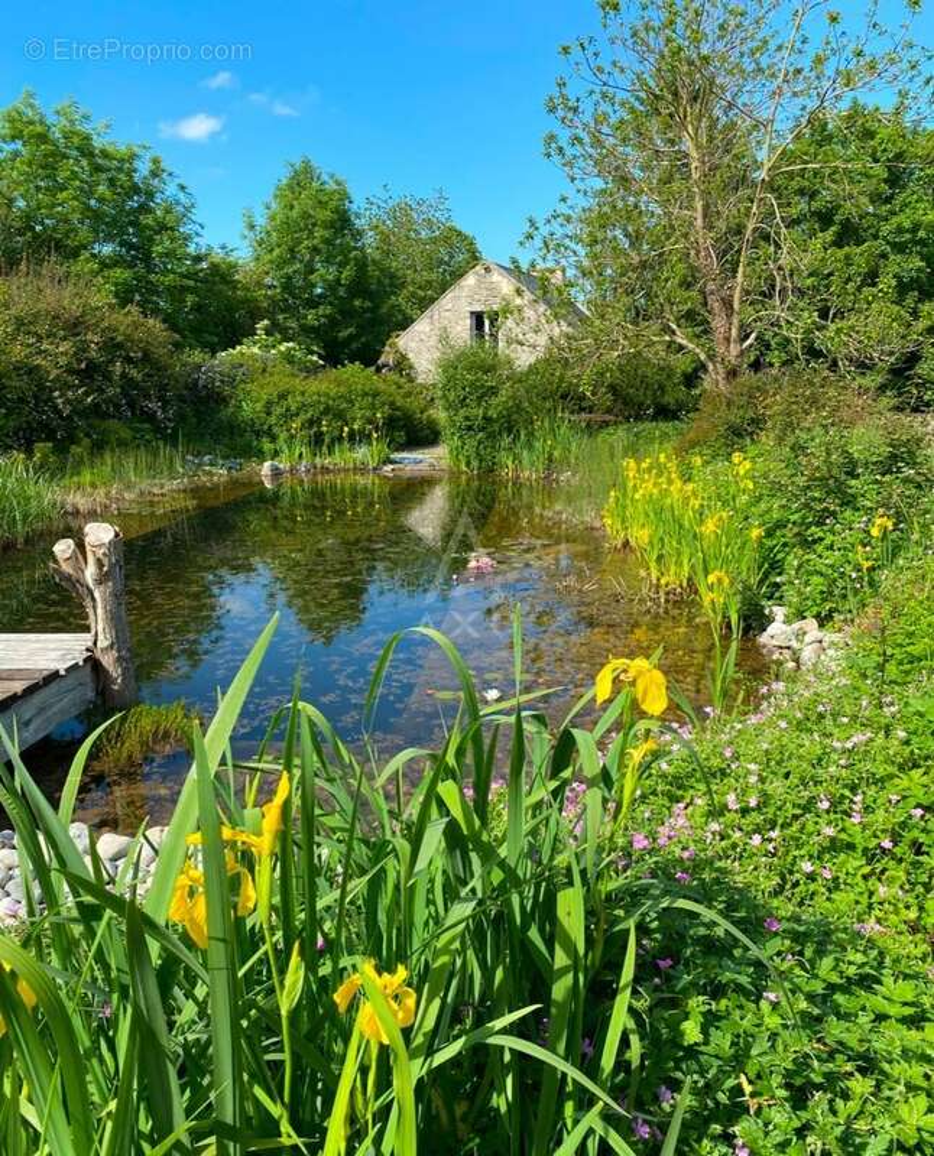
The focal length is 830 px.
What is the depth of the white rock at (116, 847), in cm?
339.1
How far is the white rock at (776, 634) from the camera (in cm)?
571.3
